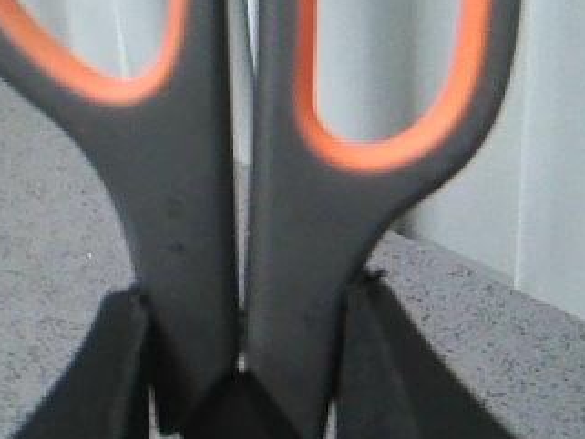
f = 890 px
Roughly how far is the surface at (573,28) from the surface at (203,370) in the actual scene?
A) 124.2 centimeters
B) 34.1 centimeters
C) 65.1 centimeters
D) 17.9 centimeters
B) 34.1 centimeters
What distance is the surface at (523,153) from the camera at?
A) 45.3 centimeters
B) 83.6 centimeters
A) 45.3 centimeters
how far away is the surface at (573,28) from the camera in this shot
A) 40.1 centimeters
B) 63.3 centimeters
A) 40.1 centimeters
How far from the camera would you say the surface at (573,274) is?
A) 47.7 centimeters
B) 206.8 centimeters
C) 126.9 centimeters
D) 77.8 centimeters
A) 47.7 centimeters
